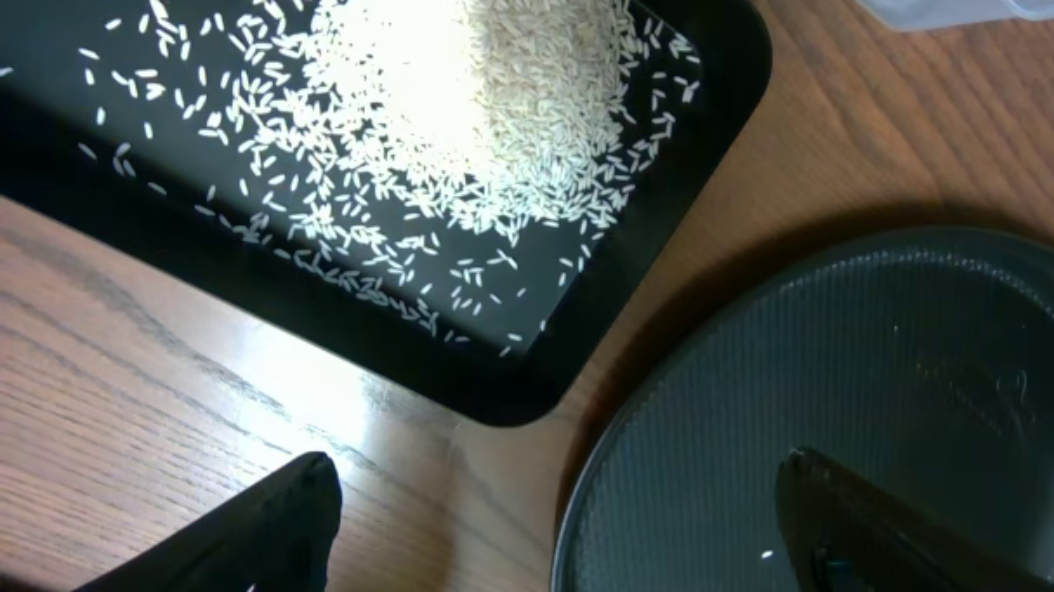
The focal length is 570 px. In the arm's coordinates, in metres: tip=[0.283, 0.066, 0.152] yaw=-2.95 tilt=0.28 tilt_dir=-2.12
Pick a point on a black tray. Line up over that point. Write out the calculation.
Black tray: at (59, 2)
Going straight down, the gripper lands at: (488, 267)
Gap right in the image ≈ -0.148 m
Gap up in the image ≈ 0.101 m
Image right, in the arm's axes = (cos(yaw), sin(yaw)) = (cos(-2.95), sin(-2.95)) = (-0.982, -0.190)
Image up, in the arm's axes = (-sin(yaw), cos(yaw)) = (0.190, -0.982)
Move = gap right × image right + gap up × image up = -0.148 × (-0.982, -0.190) + 0.101 × (0.190, -0.982) = (0.165, -0.071) m
New position = tip + move = (0.283, 0.066) + (0.165, -0.071) = (0.448, -0.005) m
Length of the move = √(0.165² + (-0.071)²) = 0.180 m
Lined up before moving (within 0.02 m)? 0.180 ≥ 0.02, so no
